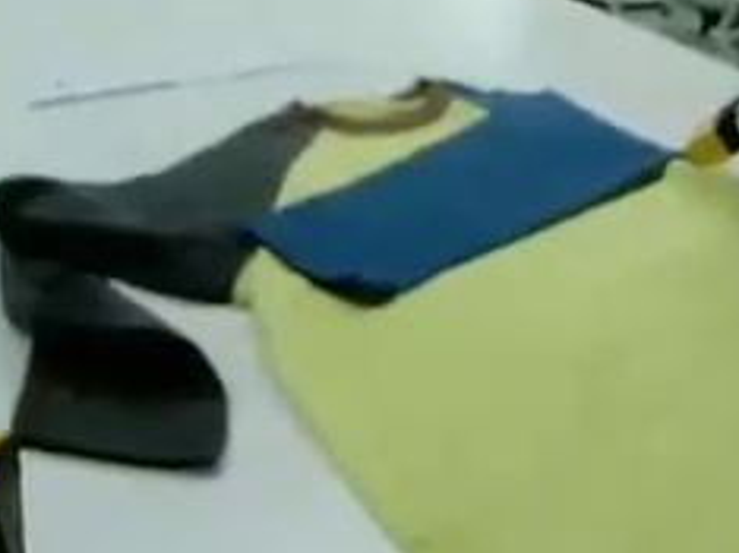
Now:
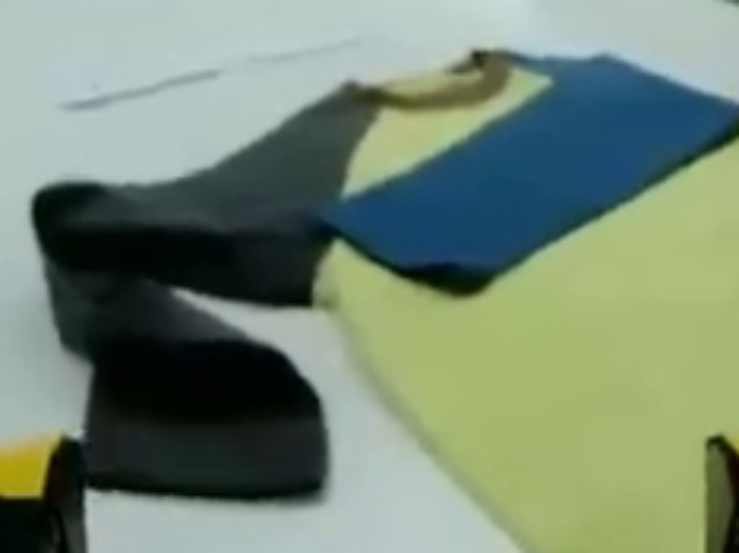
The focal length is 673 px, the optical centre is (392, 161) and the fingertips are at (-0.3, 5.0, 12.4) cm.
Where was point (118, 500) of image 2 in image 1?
[45, 461]
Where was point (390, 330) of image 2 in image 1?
[297, 334]
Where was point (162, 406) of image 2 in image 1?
[89, 382]
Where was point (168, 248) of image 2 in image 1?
[110, 244]
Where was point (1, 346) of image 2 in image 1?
out of view
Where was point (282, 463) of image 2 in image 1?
[187, 440]
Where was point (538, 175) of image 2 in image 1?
[460, 200]
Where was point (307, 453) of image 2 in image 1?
[210, 433]
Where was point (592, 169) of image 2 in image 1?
[512, 198]
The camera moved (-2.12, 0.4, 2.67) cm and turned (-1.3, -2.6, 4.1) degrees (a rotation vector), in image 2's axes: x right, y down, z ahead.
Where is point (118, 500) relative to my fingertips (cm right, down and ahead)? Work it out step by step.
Match in image 1: (45, 461)
Lens distortion: too large to triangulate
Depth by eye: about 18.6 cm
Right of the camera: about -9.0 cm
Down from the camera: about 11.1 cm
Offset = (right, down, depth) - fingertips = (-9.0, 11.1, 18.6) - (-0.3, 5.0, 12.4) = (-8.7, 6.1, 6.2) cm
Would closing now pinch that exact spot? no
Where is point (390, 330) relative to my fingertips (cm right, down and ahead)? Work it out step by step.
Match in image 1: (297, 334)
Lens distortion: small
Corrected for the turn = (297, 334) rotated by (1.3, 2.6, -4.1) degrees = (340, 322)
Parallax in x = 340 - 390 = -50 px
Pixels from centre = 340 - 392 = -52 px
Depth = (focal length * move right - pixels from centre * move ahead) / parallax = (673 * (-2.12) - (-52) * 2.67) / (-50) = (-1426.76 - (-138.84)) / (-50) = -1287.92 / (-50) = 25.8 cm
Right of the camera = (x - centre x) * depth / focal length = (390 - 392) * 25.8 / 673 = -0.1 cm
Down from the camera = (y - centre y) * depth / focal length = (330 - 161) * 25.8 / 673 = 6.5 cm
Offset = (right, down, depth) - fingertips = (-0.1, 6.5, 25.8) - (-0.3, 5.0, 12.4) = (0.2, 1.5, 13.4) cm
Would closing now pinch that exact spot? no
